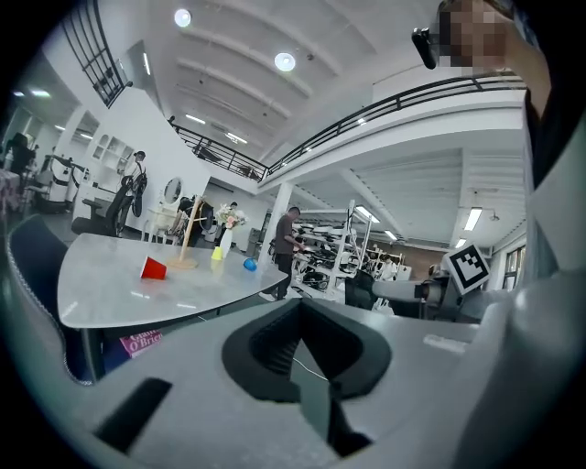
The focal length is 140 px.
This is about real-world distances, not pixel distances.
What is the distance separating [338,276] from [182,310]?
5.414 feet

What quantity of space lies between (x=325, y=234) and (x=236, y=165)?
5.29 metres

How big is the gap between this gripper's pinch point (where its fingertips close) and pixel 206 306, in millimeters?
396

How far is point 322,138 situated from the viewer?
9.991ft

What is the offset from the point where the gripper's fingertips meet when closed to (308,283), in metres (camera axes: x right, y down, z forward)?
(0.165, 0.785, 1.972)

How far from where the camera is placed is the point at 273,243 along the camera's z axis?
3083mm

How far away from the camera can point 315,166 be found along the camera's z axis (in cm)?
247.0

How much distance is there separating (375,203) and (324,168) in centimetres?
176.3

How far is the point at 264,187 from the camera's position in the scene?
15.680 ft

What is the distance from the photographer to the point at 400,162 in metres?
1.84

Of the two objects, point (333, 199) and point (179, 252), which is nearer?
point (179, 252)

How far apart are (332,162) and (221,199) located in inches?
190.39

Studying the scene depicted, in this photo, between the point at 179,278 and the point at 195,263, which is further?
the point at 195,263

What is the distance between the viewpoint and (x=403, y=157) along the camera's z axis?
1.71 metres

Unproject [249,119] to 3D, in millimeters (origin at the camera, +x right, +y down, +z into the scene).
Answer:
(-2339, -5453, 5522)

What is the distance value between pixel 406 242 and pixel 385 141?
5.28 m

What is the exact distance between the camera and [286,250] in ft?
6.94

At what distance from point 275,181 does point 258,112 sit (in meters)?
4.20

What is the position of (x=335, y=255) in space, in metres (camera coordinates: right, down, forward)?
(0.574, 0.371, 1.999)

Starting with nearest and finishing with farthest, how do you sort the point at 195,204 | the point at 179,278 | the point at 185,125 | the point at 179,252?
the point at 179,278, the point at 195,204, the point at 179,252, the point at 185,125

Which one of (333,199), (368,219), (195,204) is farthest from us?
(333,199)

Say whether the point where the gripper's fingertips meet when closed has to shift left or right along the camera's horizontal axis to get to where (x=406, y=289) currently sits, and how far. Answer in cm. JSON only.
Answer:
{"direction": "right", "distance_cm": 15.1}

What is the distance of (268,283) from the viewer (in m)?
0.73

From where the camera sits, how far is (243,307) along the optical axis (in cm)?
155.0

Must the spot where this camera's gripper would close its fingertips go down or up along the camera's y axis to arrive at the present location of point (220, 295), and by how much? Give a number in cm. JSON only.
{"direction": "down", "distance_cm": 17.9}

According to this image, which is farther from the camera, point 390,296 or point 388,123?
point 388,123

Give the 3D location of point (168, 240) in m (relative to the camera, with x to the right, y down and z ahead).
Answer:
(-3.262, 0.259, 2.739)
